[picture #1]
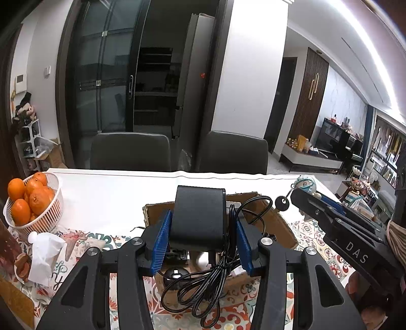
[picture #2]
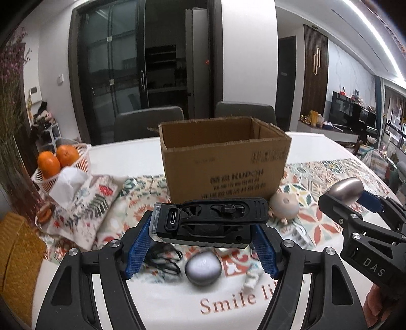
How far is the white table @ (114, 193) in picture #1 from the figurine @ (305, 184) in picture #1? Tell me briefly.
Approximately 50.6 centimeters.
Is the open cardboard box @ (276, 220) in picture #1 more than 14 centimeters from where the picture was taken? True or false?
true
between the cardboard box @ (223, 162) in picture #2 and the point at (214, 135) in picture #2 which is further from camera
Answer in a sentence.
It would be the point at (214, 135) in picture #2.
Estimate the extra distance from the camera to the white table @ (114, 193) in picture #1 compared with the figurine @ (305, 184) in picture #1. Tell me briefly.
Around 32.9 centimeters, I think.
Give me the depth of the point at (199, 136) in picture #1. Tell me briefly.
Estimated at 156.5 centimeters.
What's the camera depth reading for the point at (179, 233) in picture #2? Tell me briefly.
Roughly 9.1 centimeters from the viewpoint.
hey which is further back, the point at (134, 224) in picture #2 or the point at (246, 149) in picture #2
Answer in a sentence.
The point at (134, 224) in picture #2, it's more distant.
